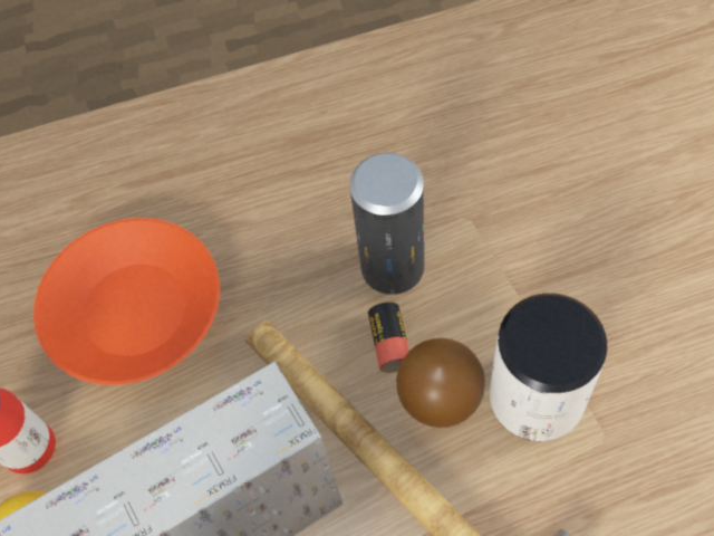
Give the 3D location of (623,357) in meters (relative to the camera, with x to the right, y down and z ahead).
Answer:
(0.211, 0.071, 0.736)

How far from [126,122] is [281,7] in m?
1.31

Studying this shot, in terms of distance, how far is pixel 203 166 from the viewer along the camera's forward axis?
851 millimetres

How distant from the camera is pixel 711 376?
2.372 ft

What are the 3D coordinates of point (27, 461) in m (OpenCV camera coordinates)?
(-0.244, 0.143, 0.706)

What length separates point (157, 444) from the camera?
0.56m

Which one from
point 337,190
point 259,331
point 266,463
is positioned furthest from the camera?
point 337,190

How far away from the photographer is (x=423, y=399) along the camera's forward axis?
67.1 cm

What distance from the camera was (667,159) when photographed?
2.695 ft

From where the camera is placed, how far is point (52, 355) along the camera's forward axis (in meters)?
0.74

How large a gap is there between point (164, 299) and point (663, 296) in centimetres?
41.0

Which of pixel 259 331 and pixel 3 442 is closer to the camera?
pixel 3 442

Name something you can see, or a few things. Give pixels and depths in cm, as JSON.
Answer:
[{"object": "bottle", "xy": [1, 426], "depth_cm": 65.7}, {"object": "battery", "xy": [388, 335], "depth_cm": 72.9}, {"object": "ball", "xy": [441, 382], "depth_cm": 66.6}, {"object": "can", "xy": [546, 365], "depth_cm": 61.8}]

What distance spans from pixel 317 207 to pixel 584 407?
29.3cm

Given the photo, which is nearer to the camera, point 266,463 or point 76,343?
point 266,463

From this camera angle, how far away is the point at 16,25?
2.14m

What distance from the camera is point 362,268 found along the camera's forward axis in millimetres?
764

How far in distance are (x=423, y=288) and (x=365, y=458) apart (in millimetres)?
157
